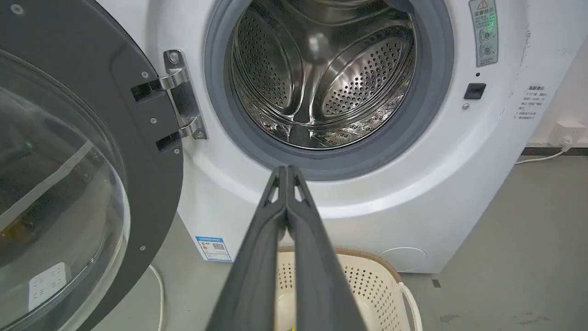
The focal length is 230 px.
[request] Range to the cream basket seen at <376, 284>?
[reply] Around 47.6cm.
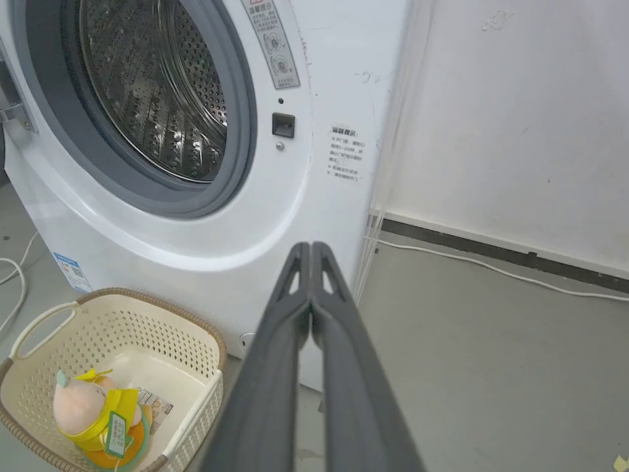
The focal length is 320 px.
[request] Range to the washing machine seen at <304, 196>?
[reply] Around 32.2cm.
